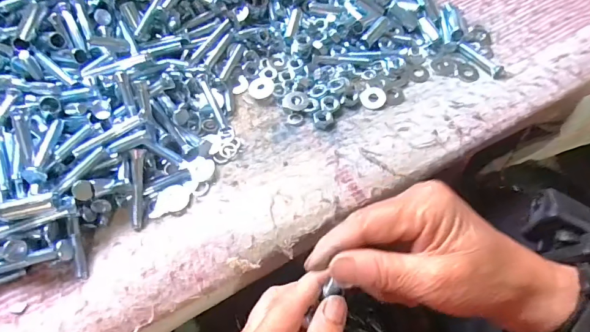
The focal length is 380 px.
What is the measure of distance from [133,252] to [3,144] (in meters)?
0.12

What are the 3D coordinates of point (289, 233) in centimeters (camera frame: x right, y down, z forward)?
(-0.4, 5.0, 27.6)

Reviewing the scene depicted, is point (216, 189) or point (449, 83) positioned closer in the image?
point (216, 189)

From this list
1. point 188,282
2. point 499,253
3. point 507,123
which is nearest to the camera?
point 499,253

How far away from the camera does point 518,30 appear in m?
0.39

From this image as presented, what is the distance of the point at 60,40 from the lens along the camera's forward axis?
319mm

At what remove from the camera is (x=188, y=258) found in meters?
0.26

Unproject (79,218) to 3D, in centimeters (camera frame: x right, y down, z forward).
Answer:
(-15.2, 3.7, 26.6)

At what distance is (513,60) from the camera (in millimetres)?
372

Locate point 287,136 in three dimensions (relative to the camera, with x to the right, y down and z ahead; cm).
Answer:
(-0.6, -2.5, 32.5)

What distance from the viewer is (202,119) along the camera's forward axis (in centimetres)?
32.6

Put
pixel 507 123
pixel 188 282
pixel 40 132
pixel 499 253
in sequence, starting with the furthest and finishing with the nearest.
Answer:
1. pixel 507 123
2. pixel 40 132
3. pixel 188 282
4. pixel 499 253

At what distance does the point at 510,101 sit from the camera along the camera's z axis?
0.34 meters

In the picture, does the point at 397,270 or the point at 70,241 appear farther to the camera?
the point at 70,241

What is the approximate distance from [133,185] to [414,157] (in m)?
0.22

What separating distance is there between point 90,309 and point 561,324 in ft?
0.89

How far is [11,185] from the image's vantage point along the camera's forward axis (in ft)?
0.84

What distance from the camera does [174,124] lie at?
31.3 cm

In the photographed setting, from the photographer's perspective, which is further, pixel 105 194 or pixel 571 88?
pixel 571 88

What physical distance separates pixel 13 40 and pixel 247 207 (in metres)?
0.24

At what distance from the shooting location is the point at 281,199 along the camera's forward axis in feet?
0.94

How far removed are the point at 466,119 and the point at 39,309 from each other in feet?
1.16

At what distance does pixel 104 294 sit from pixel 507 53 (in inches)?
16.26
